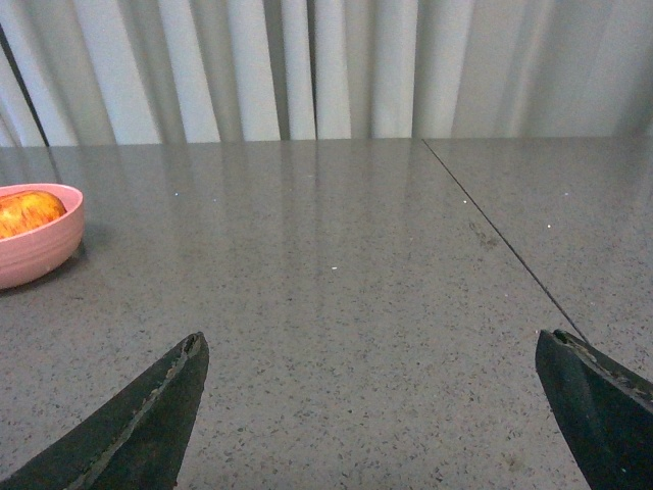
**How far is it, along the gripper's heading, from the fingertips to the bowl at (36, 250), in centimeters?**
About 19.8 cm along the axis.

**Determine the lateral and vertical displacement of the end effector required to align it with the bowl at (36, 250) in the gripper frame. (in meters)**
It's 0.238 m left and 0.090 m down in the gripper's frame.

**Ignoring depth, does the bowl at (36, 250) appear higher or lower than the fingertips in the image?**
In the image, the bowl at (36, 250) appears higher than the fingertips.

